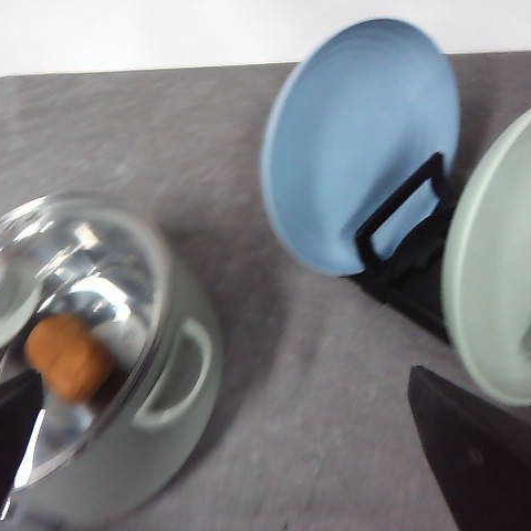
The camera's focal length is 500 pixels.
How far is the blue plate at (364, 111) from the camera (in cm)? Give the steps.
True span ≈ 19.6 cm
Opposite edges: (275, 231), (435, 46)
Apparent span = √((435 − 275)² + (231 − 46)²) = 245 px
Distance = focal length × true span / apparent span = 500 × 19.6 / 245 = 40.0 cm
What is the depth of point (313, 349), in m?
0.440
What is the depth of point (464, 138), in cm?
50.9
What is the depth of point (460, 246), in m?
0.285
